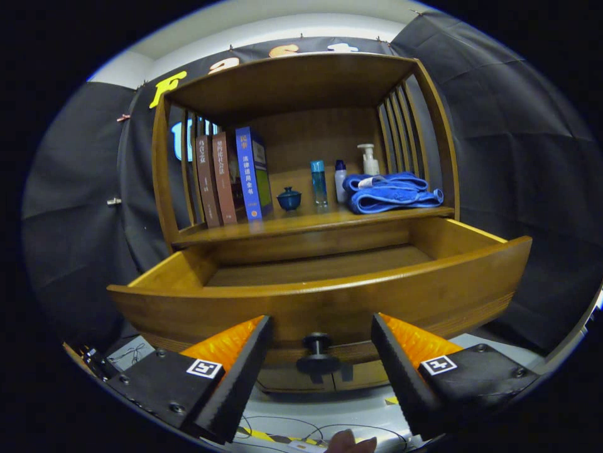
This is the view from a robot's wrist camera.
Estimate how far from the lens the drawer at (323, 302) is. 159 millimetres.
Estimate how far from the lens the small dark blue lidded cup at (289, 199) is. 537 millimetres.
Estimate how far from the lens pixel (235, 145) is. 509 millimetres.
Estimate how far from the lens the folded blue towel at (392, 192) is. 335 millimetres.
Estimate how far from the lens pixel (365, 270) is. 356 millimetres.
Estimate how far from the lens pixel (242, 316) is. 168 millimetres.
